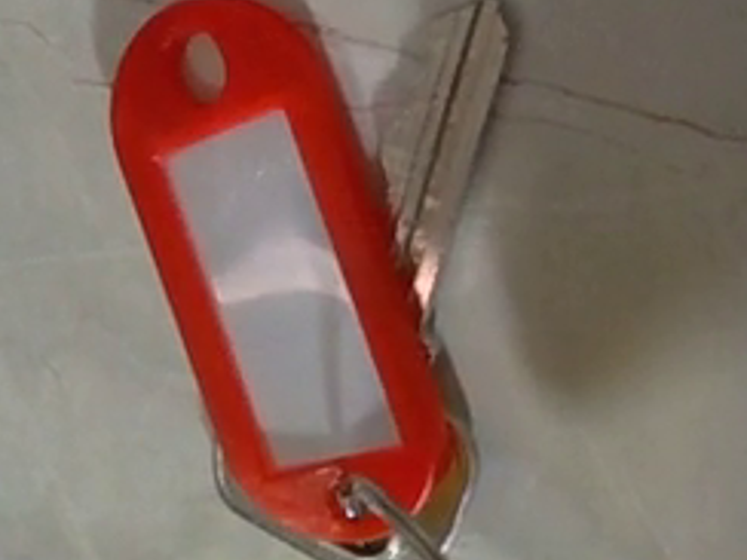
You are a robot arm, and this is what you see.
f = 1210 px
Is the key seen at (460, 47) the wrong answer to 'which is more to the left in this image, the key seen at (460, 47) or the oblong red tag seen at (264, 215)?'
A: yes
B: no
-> A
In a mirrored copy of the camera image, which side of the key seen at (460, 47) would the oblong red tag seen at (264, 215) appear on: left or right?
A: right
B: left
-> A
